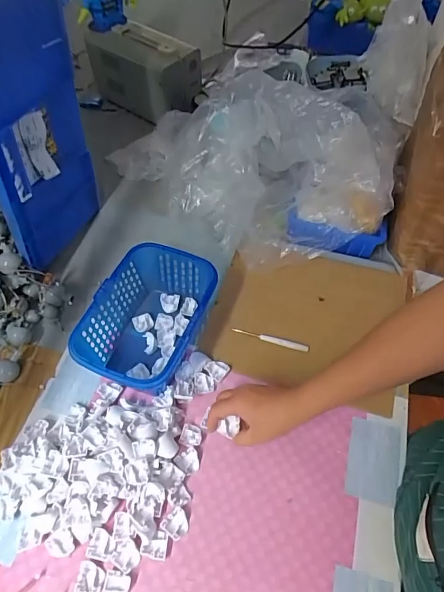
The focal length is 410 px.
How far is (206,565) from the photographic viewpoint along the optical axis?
510 millimetres

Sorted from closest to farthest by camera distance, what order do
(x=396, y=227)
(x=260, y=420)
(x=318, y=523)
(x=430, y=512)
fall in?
1. (x=430, y=512)
2. (x=260, y=420)
3. (x=318, y=523)
4. (x=396, y=227)

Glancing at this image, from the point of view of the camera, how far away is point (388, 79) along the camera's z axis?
760 mm

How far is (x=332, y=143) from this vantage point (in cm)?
68.2

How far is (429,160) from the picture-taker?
615 mm

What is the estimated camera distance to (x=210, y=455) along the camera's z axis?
57.8cm

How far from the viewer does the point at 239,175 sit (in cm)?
72.9

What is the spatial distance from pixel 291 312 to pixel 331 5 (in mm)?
804

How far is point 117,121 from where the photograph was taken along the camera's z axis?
102.6cm

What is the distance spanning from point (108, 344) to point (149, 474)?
216 mm

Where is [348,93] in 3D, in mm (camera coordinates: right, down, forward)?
(236, -377, 759)

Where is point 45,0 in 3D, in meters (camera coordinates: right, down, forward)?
(-0.236, -0.396, 0.544)

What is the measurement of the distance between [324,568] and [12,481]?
42.2 cm

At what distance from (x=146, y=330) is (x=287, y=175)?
0.418m

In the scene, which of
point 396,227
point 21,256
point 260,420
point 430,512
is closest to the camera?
point 430,512

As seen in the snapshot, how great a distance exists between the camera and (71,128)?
675 mm

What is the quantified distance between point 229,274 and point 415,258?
0.348m

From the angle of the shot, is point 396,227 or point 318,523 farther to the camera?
point 396,227

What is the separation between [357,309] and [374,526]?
13.80 inches

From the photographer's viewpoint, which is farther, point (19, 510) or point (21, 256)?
point (21, 256)

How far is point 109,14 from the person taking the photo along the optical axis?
2.950 feet

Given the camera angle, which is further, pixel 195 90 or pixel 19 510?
pixel 195 90

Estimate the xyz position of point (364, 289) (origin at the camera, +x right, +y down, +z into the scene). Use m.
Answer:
(0.260, -0.011, 0.742)
